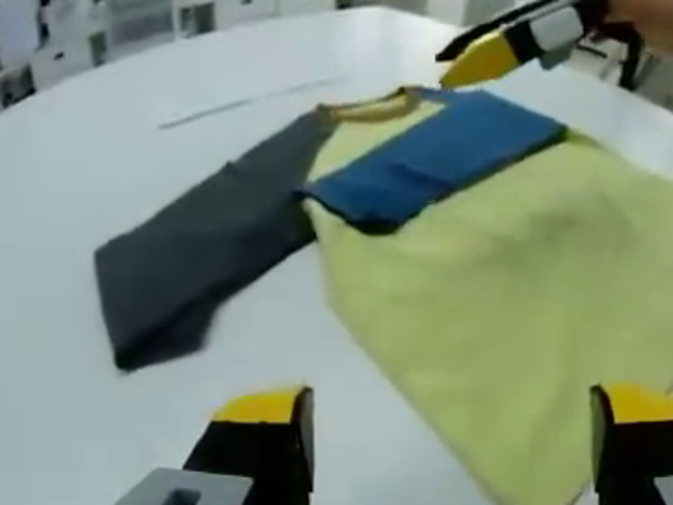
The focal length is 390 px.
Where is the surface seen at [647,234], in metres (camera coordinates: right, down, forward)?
(0.254, -0.012, 0.253)

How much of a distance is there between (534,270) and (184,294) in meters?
0.238

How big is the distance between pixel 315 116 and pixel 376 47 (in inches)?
13.68

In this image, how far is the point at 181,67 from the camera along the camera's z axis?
26.48 inches

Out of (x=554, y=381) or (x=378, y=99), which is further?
(x=378, y=99)

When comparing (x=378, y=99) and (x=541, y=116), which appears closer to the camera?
(x=541, y=116)

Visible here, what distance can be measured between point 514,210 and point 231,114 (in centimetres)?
36.2

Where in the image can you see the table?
(8, 344)

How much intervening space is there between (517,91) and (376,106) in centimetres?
23.2

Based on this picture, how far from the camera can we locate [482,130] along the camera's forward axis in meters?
0.389

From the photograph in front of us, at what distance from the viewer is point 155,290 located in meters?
0.262

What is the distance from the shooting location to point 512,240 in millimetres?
267

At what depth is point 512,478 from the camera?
0.150 meters

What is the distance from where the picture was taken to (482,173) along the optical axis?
0.330 meters

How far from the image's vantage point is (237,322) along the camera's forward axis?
0.791 ft

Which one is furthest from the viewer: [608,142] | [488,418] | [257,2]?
[257,2]

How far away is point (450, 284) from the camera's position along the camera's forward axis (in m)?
0.243

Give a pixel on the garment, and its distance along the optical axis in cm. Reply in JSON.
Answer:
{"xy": [527, 270], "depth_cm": 24.4}

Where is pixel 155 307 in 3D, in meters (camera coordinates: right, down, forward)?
(-0.127, 0.037, 0.250)
